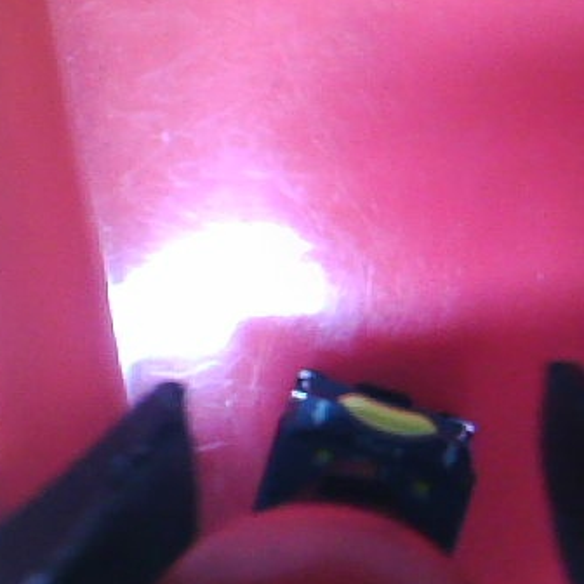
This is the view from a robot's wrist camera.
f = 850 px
To center the flat bright red plastic tray at (468, 122) on the gripper's axis, what sideways and vertical motion is required? No need to be exact. Reply in plain English.
Answer: Just 2 cm right and 3 cm up.
What is the remaining forward travel for the fingers to reach the flat bright red plastic tray at (468, 122)? No need to be exact. Reply in plain English.
Answer: 5 cm ahead.
